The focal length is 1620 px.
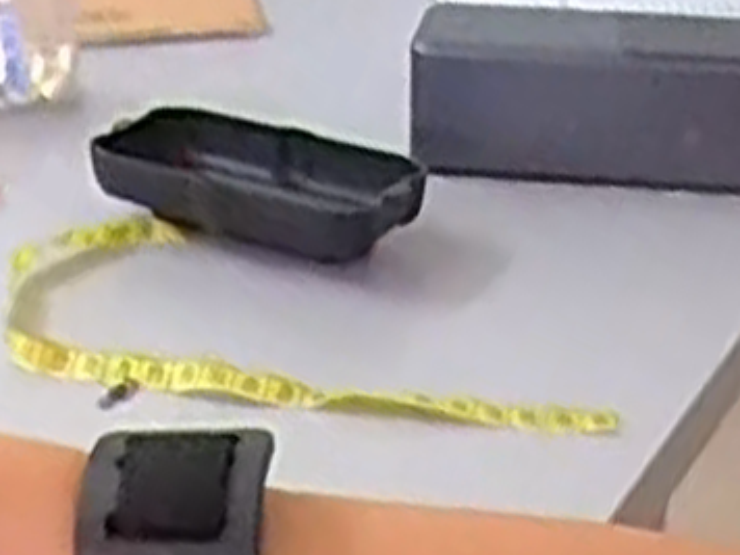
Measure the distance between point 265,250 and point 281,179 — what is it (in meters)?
0.035

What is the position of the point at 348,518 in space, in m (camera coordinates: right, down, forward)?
(-0.004, 0.048, 0.324)

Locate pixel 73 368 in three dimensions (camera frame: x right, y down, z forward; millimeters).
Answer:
(-84, 26, 462)

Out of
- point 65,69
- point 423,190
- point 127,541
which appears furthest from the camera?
point 65,69

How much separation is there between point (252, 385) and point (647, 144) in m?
0.178

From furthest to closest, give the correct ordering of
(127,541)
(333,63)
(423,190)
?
(333,63), (423,190), (127,541)

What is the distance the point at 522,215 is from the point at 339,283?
0.236 feet

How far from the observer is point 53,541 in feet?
1.012

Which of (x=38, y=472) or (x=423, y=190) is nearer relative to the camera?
(x=38, y=472)

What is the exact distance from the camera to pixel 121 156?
0.532m

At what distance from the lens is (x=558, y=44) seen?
1.849 ft

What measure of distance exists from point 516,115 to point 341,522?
26.0cm

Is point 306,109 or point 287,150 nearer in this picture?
point 287,150

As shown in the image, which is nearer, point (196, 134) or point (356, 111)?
point (196, 134)

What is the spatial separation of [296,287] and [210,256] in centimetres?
3.1

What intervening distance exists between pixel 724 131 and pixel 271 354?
0.170 meters

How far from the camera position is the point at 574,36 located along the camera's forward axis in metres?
0.564

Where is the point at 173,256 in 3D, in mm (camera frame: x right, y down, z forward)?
(-65, -7, 535)

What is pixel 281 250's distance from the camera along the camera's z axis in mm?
517

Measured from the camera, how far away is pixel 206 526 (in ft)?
0.999

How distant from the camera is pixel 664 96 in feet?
1.768

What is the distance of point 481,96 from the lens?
551 millimetres

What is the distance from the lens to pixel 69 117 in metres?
0.632
